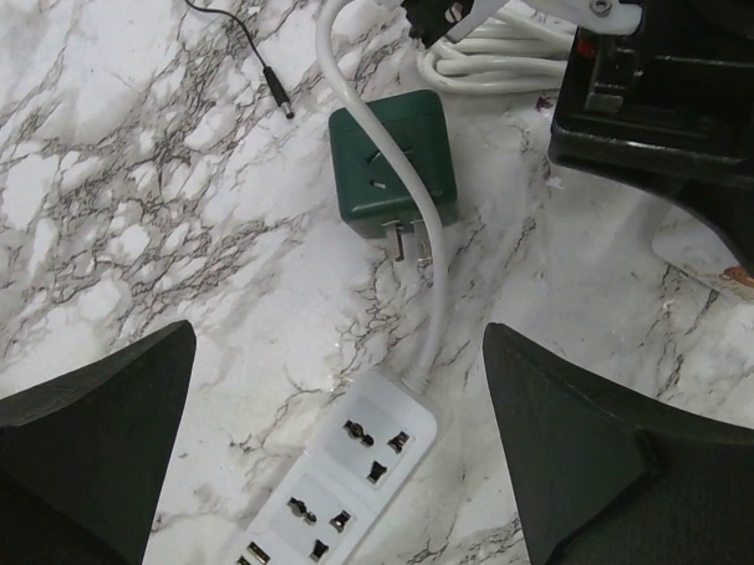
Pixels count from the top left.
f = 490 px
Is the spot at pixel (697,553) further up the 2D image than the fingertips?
No.
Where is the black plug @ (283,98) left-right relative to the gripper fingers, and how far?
Left by 1.6 inches.
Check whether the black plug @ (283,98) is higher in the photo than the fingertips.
Yes.
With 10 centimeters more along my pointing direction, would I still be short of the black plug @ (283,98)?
Yes.
